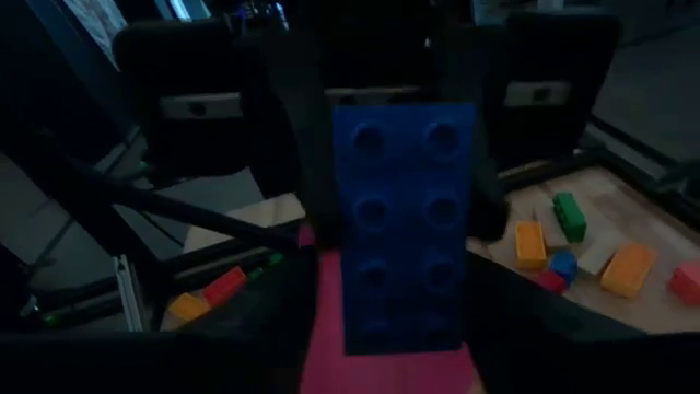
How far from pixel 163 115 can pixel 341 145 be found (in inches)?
3.88

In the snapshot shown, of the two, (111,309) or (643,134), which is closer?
(111,309)

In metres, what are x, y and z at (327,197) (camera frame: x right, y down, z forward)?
(-0.006, 0.000, 0.083)

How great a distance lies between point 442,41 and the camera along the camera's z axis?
123mm

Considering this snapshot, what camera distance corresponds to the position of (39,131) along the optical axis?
0.394 metres

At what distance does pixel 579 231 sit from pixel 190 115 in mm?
474

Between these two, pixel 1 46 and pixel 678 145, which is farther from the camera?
pixel 1 46

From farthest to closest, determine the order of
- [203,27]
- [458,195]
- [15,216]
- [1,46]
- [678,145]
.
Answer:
[15,216], [1,46], [678,145], [203,27], [458,195]

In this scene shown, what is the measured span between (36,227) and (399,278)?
359.5cm

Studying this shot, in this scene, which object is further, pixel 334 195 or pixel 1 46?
pixel 1 46

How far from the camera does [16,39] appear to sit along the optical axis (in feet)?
8.342

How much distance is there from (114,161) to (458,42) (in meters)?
3.780

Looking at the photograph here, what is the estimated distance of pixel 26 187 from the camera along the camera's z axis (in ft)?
10.779

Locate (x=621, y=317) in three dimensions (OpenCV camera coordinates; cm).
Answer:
(28.5, 12.7, 37.6)

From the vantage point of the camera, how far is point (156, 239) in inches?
22.66

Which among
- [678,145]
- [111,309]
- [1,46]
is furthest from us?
[1,46]

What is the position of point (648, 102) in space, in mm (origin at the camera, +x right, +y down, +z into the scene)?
(1724, -568, 2071)

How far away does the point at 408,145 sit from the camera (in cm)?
8.0

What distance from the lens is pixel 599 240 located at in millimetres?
439

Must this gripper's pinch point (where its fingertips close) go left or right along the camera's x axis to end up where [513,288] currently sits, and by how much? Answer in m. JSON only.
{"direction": "right", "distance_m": 0.024}

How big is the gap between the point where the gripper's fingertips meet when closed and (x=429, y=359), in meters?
0.332

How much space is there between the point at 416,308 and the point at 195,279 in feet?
1.812

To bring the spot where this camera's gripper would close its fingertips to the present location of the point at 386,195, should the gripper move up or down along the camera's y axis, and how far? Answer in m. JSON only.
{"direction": "up", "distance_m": 0.019}

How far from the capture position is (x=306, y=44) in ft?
0.385

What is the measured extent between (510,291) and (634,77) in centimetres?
299.3

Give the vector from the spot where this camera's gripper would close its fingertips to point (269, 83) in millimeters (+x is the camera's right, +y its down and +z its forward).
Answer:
(-38, -55, 5)

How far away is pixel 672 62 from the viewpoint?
2.339 meters
